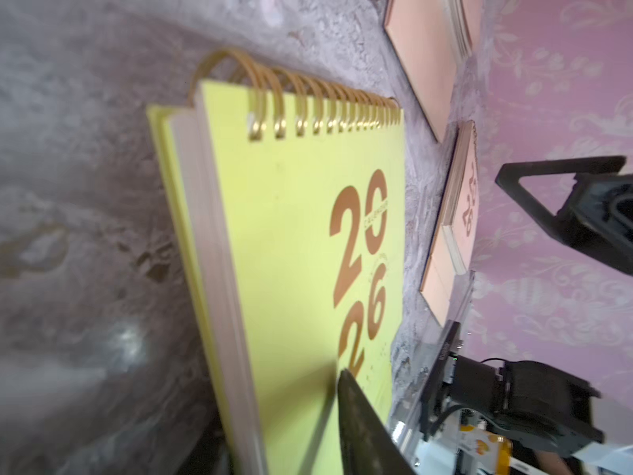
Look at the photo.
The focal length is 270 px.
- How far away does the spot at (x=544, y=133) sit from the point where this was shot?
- Approximately 54.9 cm.
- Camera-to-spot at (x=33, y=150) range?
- Estimated at 4.4 cm.
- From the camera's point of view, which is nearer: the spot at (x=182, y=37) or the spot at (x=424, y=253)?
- That would be the spot at (x=182, y=37).
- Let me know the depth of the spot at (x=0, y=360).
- Looks like 4.4 cm.
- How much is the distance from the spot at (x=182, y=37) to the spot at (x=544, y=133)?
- Somewhere around 69.0 cm.
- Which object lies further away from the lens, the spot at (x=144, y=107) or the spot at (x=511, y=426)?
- That would be the spot at (x=511, y=426).
